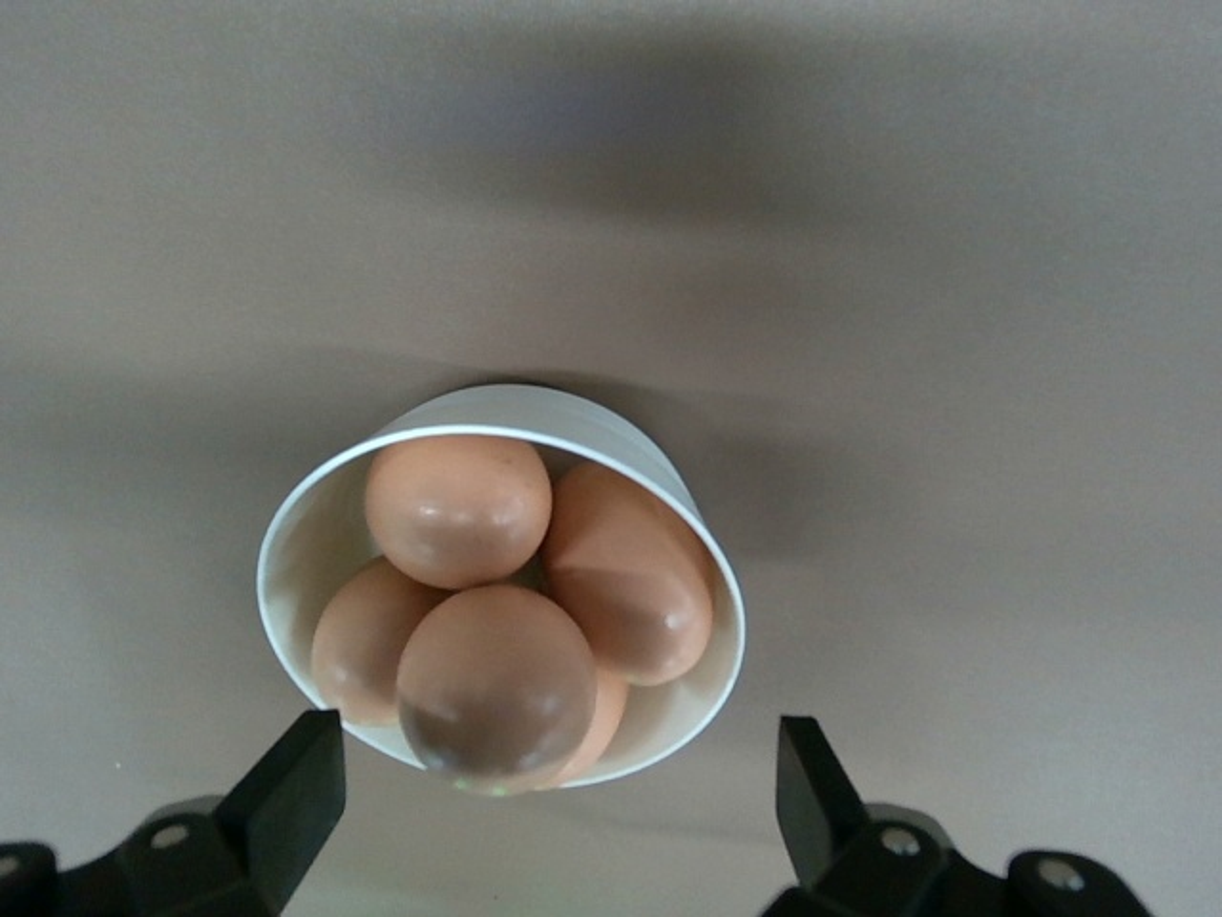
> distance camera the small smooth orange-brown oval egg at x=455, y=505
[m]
The camera sees the small smooth orange-brown oval egg at x=455, y=505 at a depth of 0.161 m.
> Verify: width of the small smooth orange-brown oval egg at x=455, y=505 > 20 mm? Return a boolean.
True
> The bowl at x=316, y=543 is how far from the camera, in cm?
The camera sees the bowl at x=316, y=543 at a depth of 19.5 cm.
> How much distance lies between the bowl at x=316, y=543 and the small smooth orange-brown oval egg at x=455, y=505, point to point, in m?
In the real scene, the bowl at x=316, y=543 and the small smooth orange-brown oval egg at x=455, y=505 are separated by 0.058 m, point to point.
